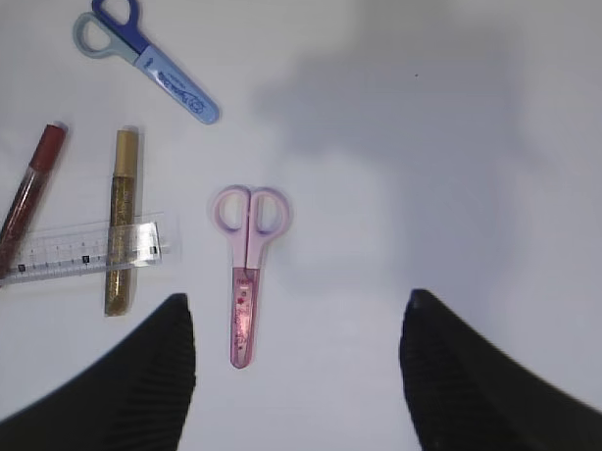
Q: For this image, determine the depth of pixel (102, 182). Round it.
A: Depth: 35cm.
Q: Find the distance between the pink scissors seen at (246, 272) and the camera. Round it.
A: Its depth is about 33cm.
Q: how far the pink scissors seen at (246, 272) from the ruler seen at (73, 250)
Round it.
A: roughly 13cm
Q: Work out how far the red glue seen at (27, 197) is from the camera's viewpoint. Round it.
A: Estimated at 35cm.
